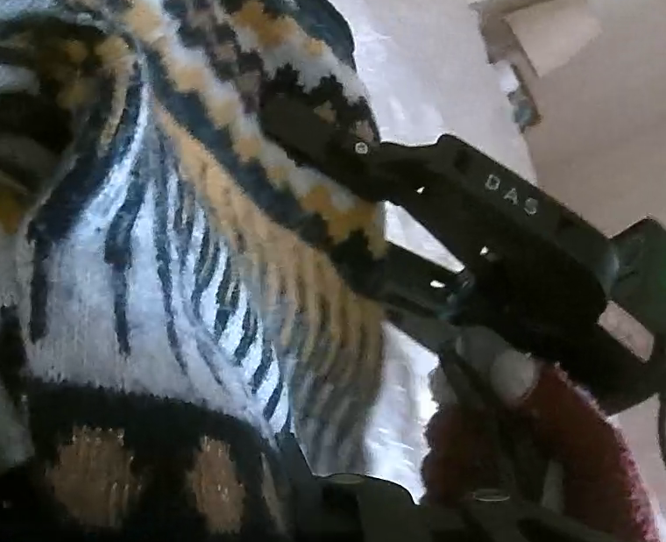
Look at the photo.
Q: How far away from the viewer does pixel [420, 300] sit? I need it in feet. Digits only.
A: 0.9
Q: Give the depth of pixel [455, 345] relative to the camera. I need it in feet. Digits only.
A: 0.9
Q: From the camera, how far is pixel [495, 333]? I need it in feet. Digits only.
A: 0.8
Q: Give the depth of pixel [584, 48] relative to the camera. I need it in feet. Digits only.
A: 5.8
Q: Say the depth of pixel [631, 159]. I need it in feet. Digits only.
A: 6.7
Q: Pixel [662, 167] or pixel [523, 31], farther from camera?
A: pixel [662, 167]
